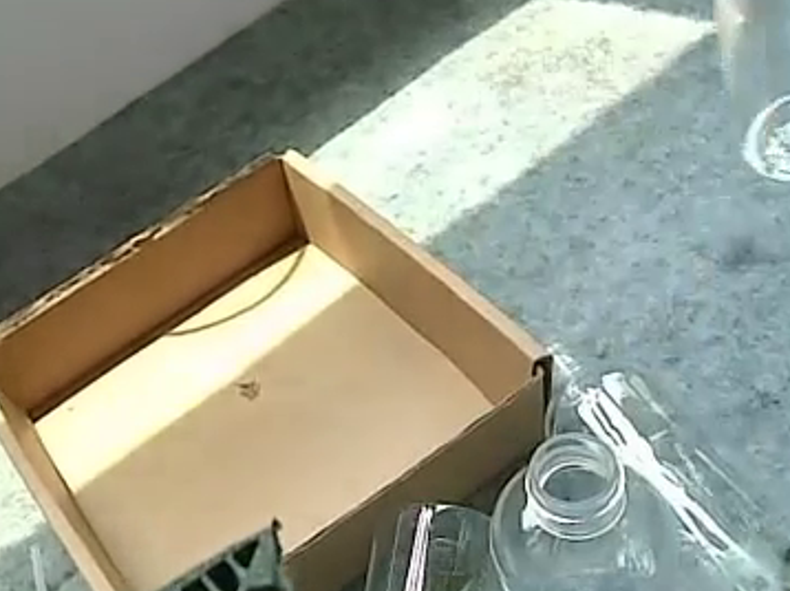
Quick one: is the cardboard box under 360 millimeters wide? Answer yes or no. Yes.
